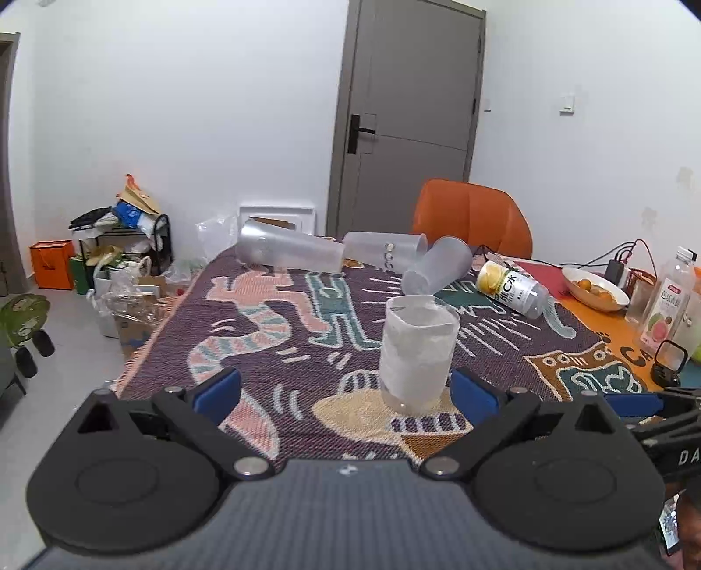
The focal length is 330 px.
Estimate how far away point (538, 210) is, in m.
1.242
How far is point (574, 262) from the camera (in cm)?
103.6
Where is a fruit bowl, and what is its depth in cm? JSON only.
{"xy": [570, 274], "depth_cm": 66.3}
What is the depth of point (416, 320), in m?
0.294
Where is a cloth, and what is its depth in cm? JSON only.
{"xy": [302, 335], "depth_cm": 39.1}
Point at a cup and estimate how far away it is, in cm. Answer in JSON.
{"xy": [393, 252], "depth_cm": 55.7}
